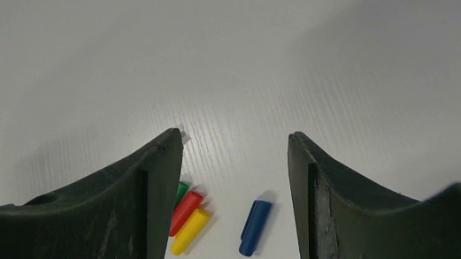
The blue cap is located 5 inches from the end effector's fingertips.
